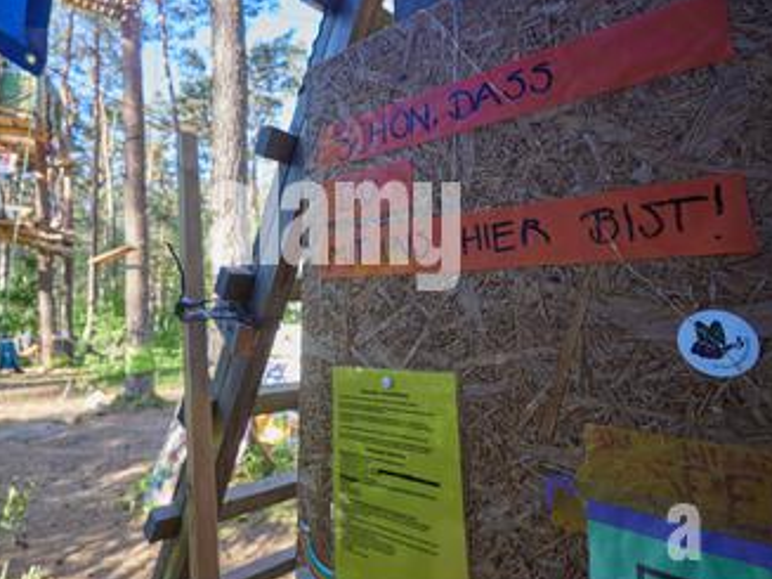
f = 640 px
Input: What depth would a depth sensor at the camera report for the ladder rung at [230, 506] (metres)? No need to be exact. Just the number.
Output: 1.6
